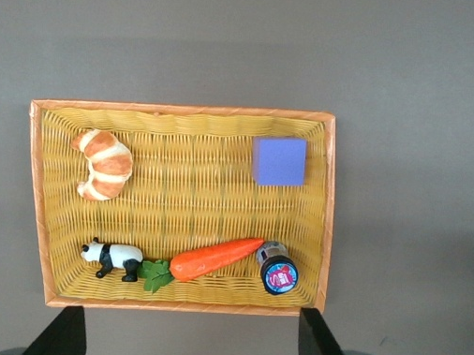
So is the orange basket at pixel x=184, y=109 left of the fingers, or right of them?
left
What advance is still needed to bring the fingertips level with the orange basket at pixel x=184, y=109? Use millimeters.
312
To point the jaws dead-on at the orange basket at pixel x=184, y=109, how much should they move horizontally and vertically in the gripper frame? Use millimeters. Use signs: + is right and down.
-29, -141
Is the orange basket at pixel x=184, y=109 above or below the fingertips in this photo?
above
